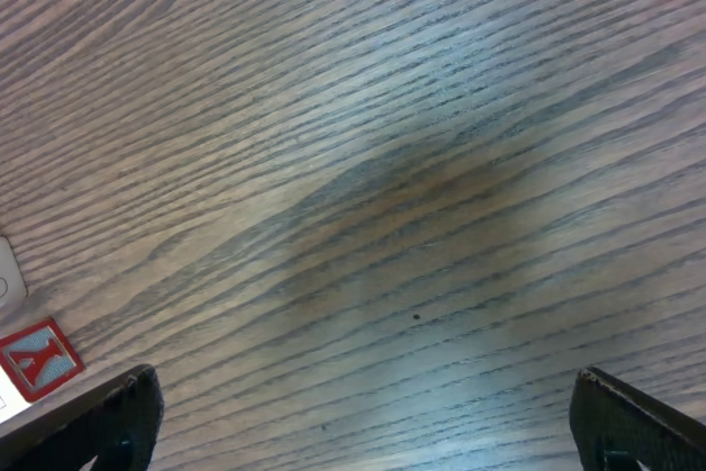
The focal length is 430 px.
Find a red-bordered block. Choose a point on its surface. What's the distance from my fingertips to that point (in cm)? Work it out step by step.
Where the fingertips would meet: pixel (362, 389), depth ≈ 9.5 cm
Red-bordered block: pixel (41, 361), depth ≈ 18.2 cm
Ahead = object depth − fingertip depth = 18.2 − 9.5 = 8.7 cm
Right of the fingertips ≈ -14.0 cm
Down from the fingertips ≈ 2.1 cm
Distance = √(ahead² + right² + down²) = √(8.7² + (-14.0)² + 2.1²) = 16.6 cm
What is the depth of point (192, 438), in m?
0.196
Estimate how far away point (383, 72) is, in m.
0.151
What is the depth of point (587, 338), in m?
0.157
